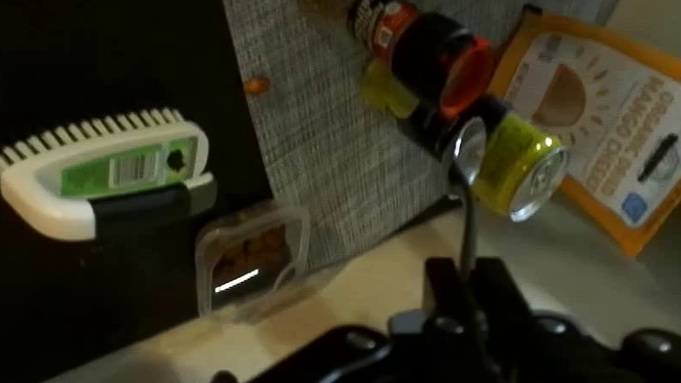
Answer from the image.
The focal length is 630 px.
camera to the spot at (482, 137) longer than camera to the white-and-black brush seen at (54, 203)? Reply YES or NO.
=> YES.
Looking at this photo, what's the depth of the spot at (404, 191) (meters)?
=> ~0.584 meters.
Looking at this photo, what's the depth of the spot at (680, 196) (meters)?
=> ~0.469 meters.
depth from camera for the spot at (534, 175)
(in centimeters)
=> ~37.1 centimeters.
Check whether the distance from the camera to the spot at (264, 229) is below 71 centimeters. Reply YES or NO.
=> YES.
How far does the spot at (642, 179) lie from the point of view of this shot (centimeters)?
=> ~48.7 centimeters.
